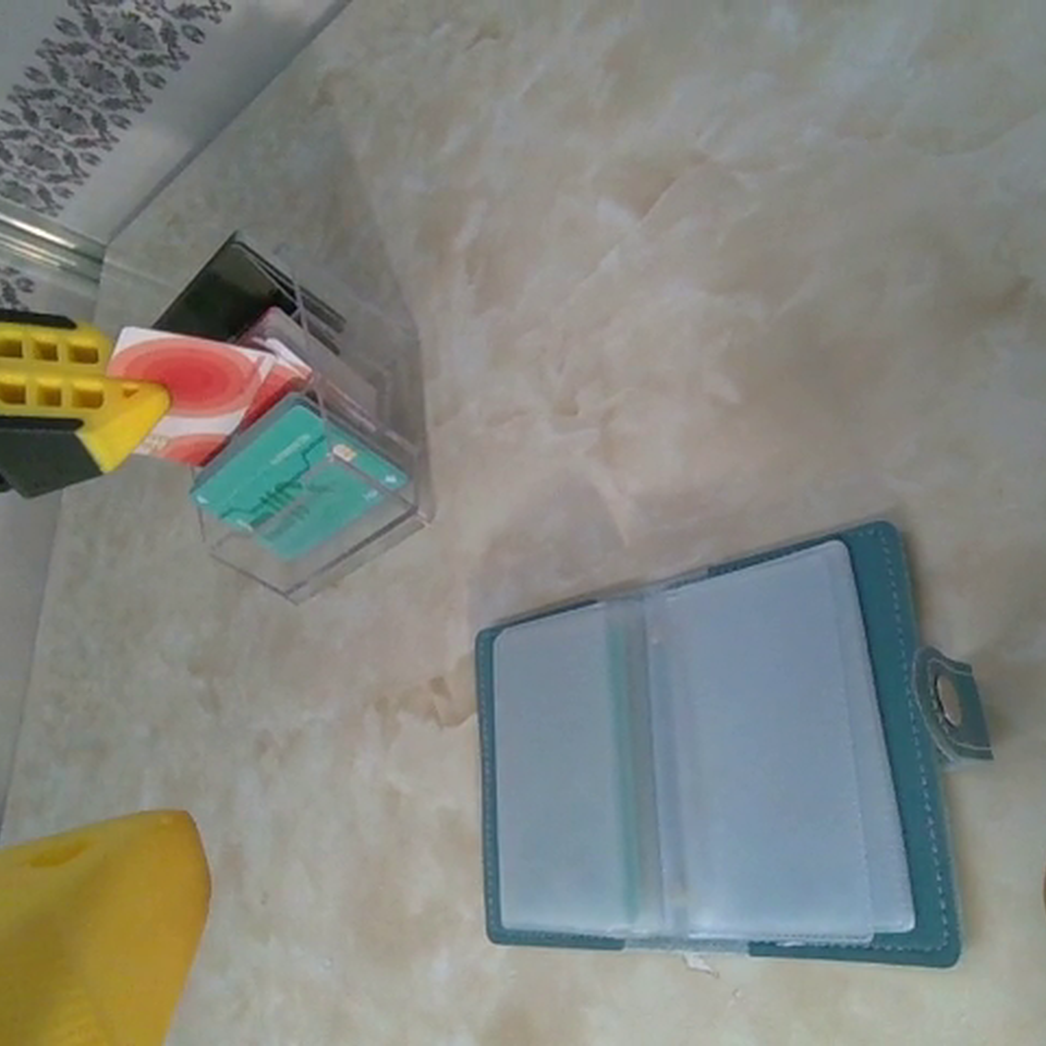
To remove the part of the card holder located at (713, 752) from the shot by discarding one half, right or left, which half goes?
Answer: Right
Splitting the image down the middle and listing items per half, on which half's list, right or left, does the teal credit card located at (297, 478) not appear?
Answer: Right
